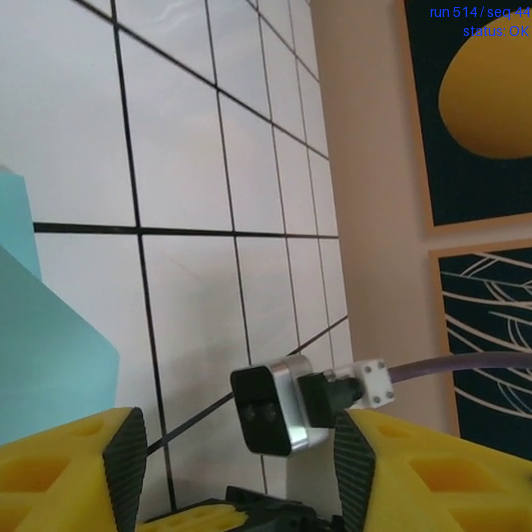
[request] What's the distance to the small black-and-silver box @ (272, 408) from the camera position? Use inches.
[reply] 7.7
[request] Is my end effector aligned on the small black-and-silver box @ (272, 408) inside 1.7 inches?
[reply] No.
